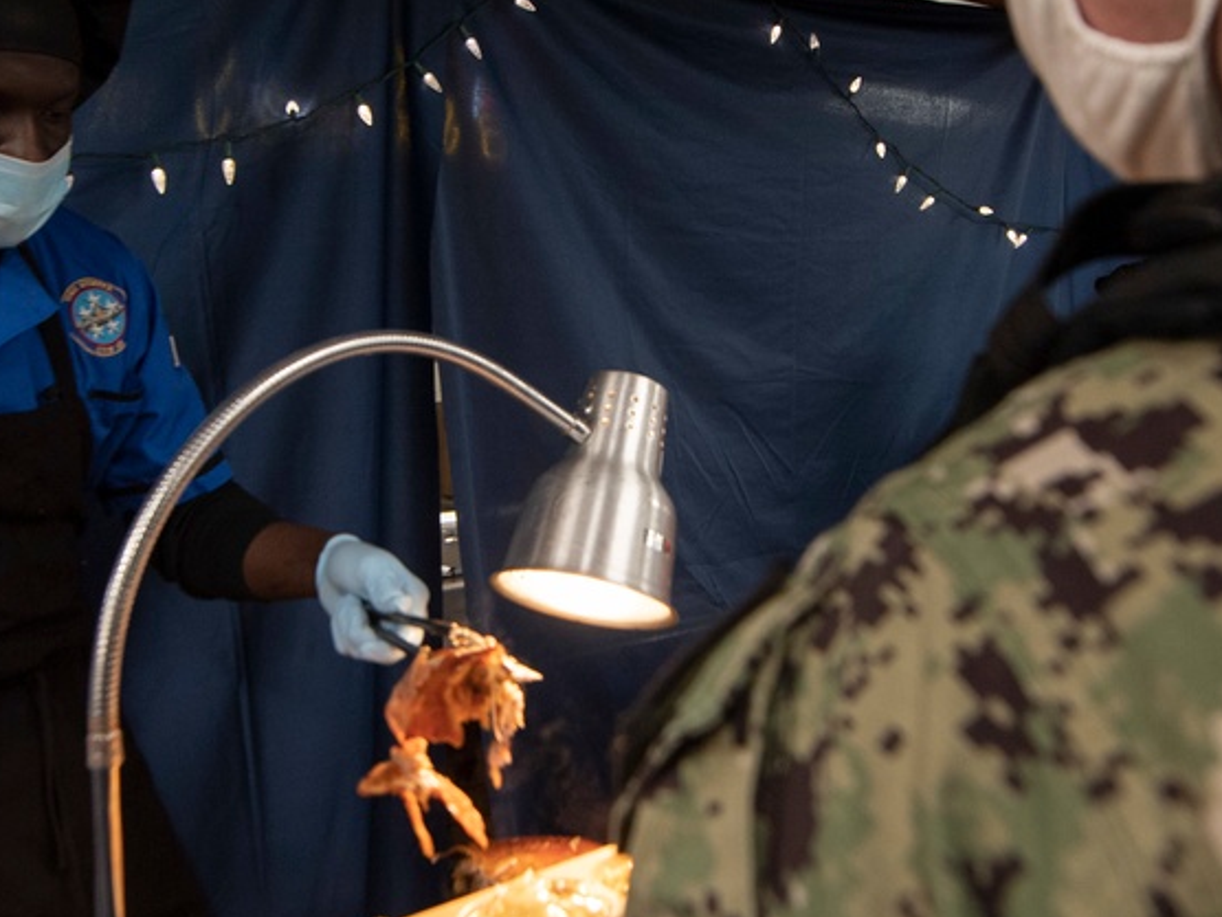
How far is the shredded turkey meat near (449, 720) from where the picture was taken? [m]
It's about 1.146 m away.
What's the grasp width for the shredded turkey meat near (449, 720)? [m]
0.097 m, roughly.
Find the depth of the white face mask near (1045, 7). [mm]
About 529 mm from the camera.
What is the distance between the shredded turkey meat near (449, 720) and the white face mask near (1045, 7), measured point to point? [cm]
Just about 72.7 cm.
